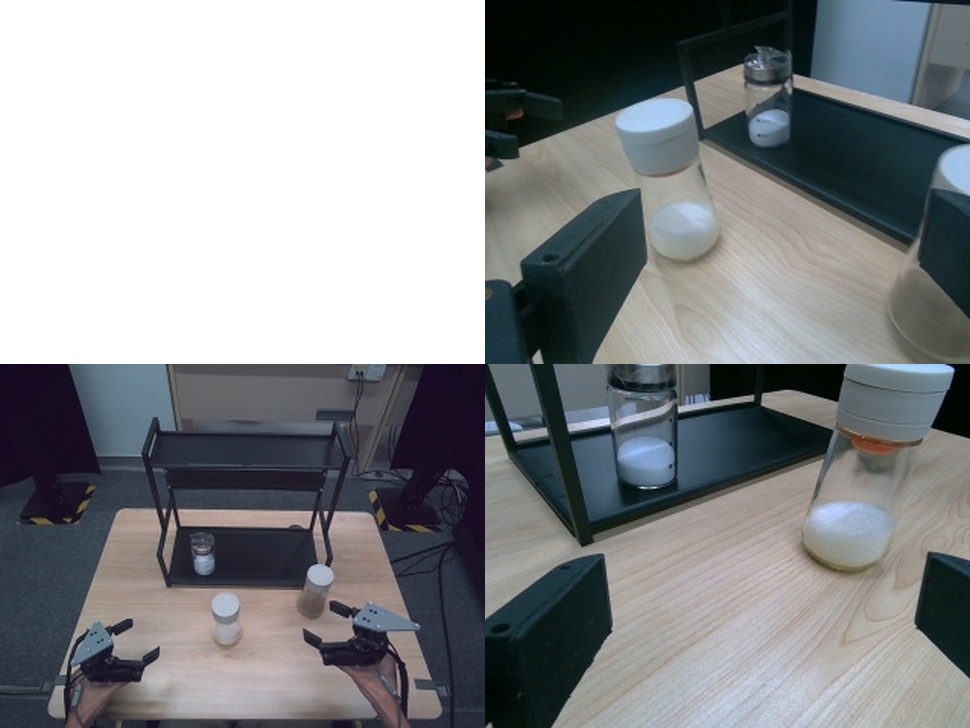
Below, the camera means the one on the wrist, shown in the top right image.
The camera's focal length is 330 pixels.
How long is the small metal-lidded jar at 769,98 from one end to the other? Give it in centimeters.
12.2 cm
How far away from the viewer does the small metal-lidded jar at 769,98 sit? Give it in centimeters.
39.4 cm
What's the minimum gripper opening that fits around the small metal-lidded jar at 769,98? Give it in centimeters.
5.8 cm
